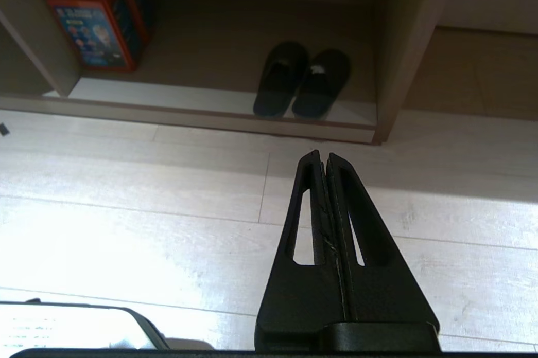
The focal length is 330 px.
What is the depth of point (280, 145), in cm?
88.3
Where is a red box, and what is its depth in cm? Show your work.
Pixel: (92, 12)
Edges: (68, 39), (131, 13)
Size in pixels = √((131 − 68)² + (39 − 13)²) = 68 px
Actual size ≈ 16.4 cm
Distance from the camera = focal length × actual size / size in pixels = 330 × 16.4 / 68 = 79.6 cm
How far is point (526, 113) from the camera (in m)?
0.964
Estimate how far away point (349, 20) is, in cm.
102.8
